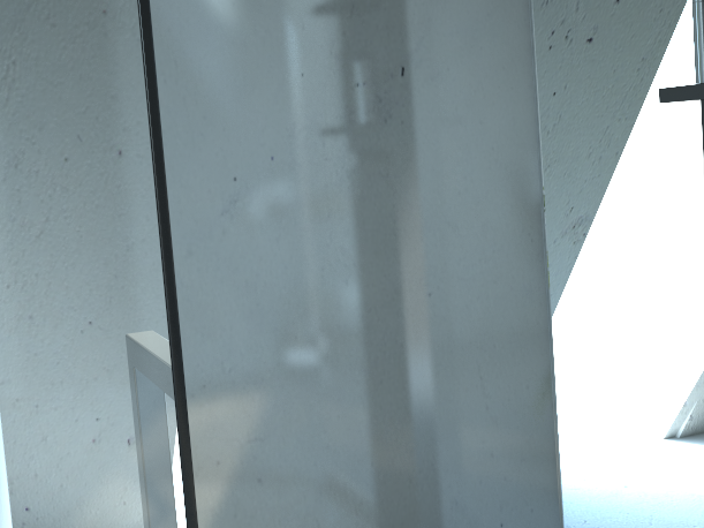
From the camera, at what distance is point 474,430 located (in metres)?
1.91

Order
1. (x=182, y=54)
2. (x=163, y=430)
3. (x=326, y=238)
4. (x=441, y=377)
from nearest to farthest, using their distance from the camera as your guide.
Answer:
(x=163, y=430) < (x=182, y=54) < (x=326, y=238) < (x=441, y=377)

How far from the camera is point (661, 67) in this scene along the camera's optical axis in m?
1.59

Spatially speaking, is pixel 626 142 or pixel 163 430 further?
pixel 626 142

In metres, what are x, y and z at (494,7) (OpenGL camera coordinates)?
(0.26, 0.46, -1.85)

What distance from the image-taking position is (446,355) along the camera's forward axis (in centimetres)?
187

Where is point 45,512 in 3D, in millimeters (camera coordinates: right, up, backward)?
(-307, -249, -1012)

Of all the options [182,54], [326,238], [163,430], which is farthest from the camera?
[326,238]

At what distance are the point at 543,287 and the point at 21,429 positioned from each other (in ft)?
3.52

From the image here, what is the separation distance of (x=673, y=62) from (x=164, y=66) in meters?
0.79

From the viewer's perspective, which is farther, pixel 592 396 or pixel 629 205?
pixel 592 396

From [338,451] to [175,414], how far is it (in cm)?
141

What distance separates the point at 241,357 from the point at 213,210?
25cm

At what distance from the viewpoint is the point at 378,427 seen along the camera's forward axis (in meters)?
1.83

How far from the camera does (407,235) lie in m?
1.82

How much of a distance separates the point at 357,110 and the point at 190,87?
30 cm

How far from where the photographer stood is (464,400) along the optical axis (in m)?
1.89

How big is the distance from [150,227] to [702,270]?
4.28 feet

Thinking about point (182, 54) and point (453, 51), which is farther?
point (453, 51)

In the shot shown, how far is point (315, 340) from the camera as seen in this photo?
1764 mm

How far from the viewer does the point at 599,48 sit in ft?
5.65

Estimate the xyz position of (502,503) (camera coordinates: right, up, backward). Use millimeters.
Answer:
(280, -446, -1944)

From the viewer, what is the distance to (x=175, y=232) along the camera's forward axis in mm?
1649
